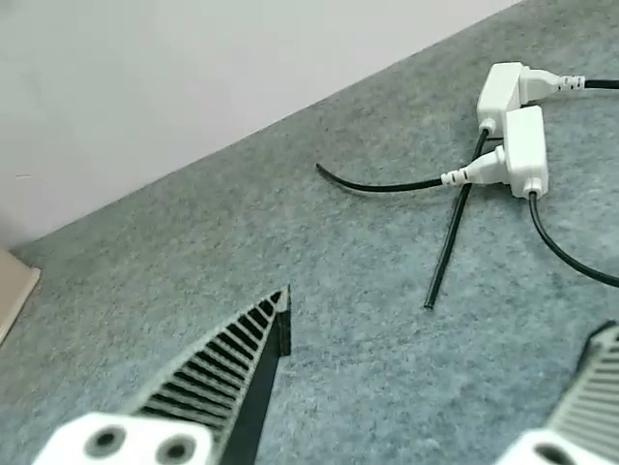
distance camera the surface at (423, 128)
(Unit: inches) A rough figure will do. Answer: 13 inches
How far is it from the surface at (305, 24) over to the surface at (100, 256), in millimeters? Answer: 296 millimeters
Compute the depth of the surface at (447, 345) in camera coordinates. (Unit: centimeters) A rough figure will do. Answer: 22 centimeters
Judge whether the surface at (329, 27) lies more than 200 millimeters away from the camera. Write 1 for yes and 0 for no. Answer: 1
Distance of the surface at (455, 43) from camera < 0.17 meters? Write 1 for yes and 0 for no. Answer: 0
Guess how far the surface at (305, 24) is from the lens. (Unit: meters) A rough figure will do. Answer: 0.40 meters
